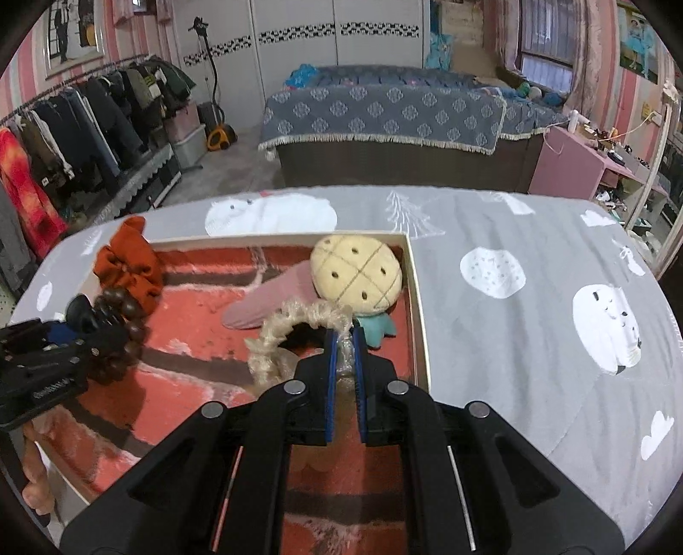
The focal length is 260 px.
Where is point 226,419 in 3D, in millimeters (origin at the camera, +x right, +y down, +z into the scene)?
(-34, 43, 63)

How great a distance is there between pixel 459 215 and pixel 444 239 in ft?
0.15

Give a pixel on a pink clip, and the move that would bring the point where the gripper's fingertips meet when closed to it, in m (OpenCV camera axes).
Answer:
[273, 299], offset (-0.047, -0.018, 0.046)

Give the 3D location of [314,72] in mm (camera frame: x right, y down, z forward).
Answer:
(-261, -1981, 2069)

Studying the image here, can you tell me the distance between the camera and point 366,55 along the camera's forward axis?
2312 millimetres

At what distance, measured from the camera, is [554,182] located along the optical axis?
1.18m

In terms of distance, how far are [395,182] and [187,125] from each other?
2.26m

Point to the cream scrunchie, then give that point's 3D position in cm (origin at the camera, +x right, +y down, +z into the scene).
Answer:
(287, 327), at (-2.7, 2.8, 12.9)

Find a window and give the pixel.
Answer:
(547, 64)

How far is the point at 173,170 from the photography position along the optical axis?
2.01 m

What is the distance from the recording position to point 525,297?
174 mm

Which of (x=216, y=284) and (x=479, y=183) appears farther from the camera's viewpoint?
(x=479, y=183)

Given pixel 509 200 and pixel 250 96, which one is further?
pixel 250 96

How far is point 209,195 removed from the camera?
1.84 metres

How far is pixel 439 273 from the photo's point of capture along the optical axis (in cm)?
20.2

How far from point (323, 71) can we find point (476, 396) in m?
3.05

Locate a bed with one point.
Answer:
[384, 115]

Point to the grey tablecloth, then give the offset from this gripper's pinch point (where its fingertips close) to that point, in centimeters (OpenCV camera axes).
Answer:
(512, 342), offset (11.9, 1.3, 2.3)

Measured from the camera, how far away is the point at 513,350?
14.8cm

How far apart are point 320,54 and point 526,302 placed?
131.22 inches

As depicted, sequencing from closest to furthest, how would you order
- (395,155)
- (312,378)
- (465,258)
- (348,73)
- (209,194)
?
1. (312,378)
2. (465,258)
3. (395,155)
4. (209,194)
5. (348,73)

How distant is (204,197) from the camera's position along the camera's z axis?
6.035ft
